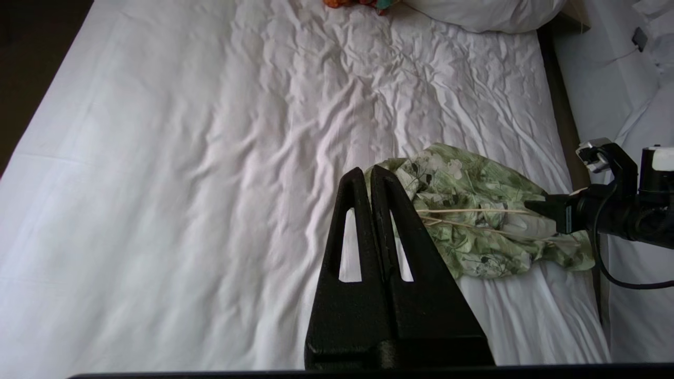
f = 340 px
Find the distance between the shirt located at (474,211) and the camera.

67.1 centimeters

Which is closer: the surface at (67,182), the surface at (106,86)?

the surface at (67,182)

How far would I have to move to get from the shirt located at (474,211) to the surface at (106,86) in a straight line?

67.8 centimeters

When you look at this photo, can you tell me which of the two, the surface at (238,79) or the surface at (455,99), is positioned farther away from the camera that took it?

the surface at (455,99)

